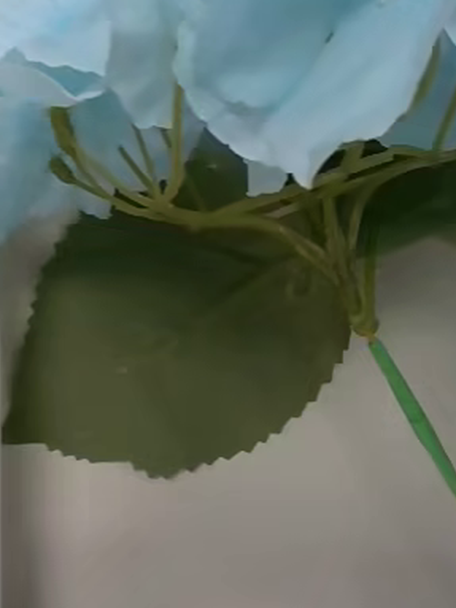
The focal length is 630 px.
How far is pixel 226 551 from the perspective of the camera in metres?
0.193

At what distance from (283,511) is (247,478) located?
0.015m

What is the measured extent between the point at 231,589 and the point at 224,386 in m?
0.059

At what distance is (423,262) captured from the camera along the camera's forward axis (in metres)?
0.205

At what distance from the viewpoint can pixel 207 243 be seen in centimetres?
18.9

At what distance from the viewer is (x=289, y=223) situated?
18.7cm

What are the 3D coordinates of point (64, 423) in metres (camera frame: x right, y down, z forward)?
(-0.046, 0.033, 0.185)

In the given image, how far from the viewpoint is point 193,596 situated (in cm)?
19.2

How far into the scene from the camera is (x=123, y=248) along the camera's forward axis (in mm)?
186

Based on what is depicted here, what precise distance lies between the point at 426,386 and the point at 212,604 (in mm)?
92

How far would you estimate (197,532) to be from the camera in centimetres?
19.2

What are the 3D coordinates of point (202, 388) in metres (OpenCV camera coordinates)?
(-0.007, 0.025, 0.192)

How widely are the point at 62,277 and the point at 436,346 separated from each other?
0.120 meters

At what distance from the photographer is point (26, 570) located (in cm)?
18.4

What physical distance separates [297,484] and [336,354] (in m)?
0.041

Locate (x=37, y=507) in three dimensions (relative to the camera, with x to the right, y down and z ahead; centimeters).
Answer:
(-5.3, 5.6, 18.5)

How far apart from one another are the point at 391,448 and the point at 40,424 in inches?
4.21

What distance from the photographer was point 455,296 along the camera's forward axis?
0.206 m
